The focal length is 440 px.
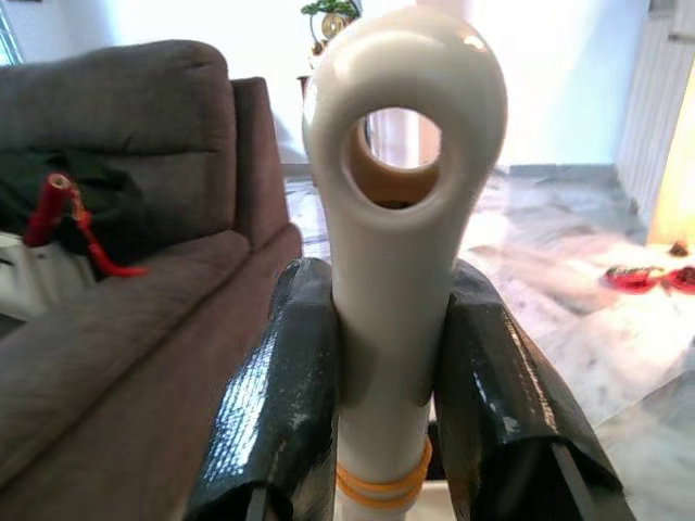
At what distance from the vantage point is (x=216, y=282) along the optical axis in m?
0.86

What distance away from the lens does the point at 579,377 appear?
1.18 m

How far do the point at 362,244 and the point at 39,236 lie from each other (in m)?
0.91

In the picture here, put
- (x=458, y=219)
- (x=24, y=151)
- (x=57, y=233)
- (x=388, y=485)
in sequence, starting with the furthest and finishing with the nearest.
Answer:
(x=24, y=151) → (x=57, y=233) → (x=388, y=485) → (x=458, y=219)

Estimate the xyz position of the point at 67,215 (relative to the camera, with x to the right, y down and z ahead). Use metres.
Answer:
(-0.486, -0.077, 0.759)

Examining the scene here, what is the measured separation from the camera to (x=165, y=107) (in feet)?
2.79

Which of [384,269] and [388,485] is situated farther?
[388,485]

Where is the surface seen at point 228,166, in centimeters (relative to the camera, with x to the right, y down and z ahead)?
(-25.2, -19.3, 91.3)

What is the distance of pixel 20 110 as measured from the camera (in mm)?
952

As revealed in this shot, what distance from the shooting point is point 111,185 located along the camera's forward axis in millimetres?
844

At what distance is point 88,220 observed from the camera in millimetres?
757

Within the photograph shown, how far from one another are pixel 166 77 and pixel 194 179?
197 mm

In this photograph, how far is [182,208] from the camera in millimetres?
873

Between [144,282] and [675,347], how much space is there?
1383 millimetres

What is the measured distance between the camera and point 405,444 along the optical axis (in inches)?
3.73

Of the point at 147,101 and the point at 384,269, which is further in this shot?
the point at 147,101

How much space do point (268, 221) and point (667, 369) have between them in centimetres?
111.2

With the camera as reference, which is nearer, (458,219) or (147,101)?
(458,219)

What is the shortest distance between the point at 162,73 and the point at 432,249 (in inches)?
36.65

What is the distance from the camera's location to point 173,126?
856mm

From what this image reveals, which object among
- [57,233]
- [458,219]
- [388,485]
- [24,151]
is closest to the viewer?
[458,219]

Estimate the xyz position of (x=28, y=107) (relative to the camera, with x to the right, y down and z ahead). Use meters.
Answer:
(-0.684, -0.324, 0.939)

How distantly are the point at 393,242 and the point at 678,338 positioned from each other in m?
1.56
